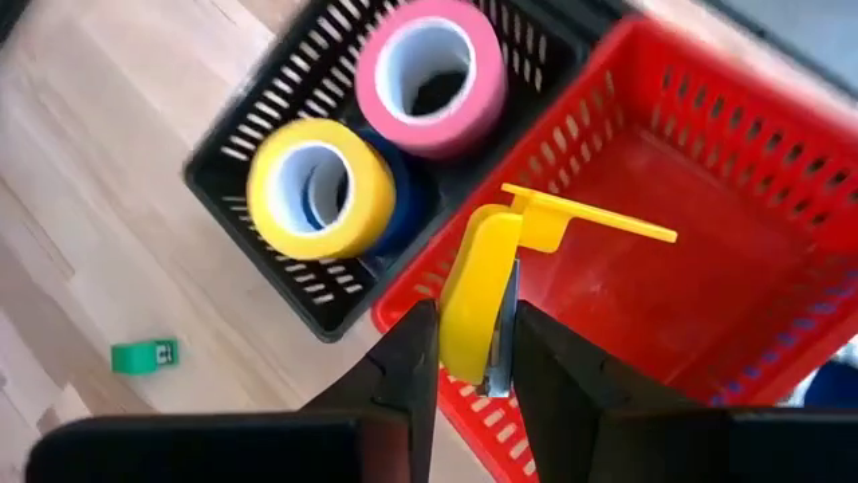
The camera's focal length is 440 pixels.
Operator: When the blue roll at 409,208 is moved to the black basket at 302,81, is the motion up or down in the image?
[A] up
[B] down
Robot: A
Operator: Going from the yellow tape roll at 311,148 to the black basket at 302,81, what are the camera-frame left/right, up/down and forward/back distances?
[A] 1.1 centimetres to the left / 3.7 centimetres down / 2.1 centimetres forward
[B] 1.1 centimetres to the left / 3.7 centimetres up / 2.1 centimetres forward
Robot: B
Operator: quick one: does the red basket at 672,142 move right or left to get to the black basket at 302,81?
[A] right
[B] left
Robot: B
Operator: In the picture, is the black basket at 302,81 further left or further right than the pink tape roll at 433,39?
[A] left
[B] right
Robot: A
